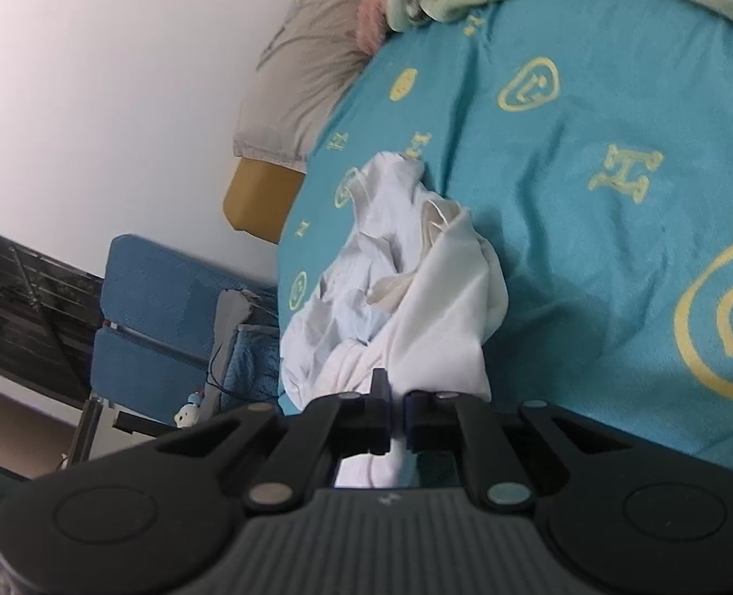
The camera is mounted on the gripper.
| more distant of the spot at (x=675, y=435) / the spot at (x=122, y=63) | the spot at (x=122, y=63) |
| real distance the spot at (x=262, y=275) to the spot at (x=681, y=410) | 1374 millimeters |
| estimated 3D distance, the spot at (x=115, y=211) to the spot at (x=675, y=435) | 1474 millimeters |
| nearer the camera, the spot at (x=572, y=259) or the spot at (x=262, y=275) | the spot at (x=572, y=259) |
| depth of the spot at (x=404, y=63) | 653 millimeters |
